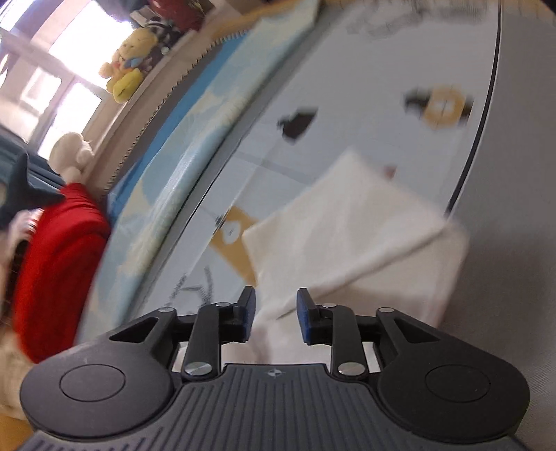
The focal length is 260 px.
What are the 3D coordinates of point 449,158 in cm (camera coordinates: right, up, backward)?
(15.3, 6.6, -18.6)

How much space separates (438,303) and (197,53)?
1218 mm

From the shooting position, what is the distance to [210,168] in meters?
0.43

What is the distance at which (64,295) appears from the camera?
549 millimetres

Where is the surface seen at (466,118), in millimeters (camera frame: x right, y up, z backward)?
(184, 112, -183)

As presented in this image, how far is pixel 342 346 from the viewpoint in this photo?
68 millimetres

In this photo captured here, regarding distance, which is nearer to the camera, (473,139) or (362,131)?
(473,139)

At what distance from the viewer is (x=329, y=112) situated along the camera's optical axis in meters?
0.30

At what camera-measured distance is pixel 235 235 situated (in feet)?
1.05

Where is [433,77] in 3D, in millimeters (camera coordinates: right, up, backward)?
(183, 181, -220)

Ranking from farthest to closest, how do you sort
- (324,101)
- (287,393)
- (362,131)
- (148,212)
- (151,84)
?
1. (151,84)
2. (148,212)
3. (324,101)
4. (362,131)
5. (287,393)

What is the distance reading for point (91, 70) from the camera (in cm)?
121.8

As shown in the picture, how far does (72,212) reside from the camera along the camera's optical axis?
0.61 m

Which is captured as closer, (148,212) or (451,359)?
(451,359)

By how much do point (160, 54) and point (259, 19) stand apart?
538 mm

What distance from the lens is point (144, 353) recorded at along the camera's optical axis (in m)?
0.06

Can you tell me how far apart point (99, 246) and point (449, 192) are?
0.76 m

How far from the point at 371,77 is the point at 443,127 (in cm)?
13.7

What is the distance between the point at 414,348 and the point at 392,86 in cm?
30.2

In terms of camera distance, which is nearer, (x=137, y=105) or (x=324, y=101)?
(x=324, y=101)

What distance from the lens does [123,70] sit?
85.1 centimetres

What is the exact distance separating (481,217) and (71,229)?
809 mm

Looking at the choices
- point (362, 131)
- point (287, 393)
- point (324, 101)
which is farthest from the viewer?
point (324, 101)
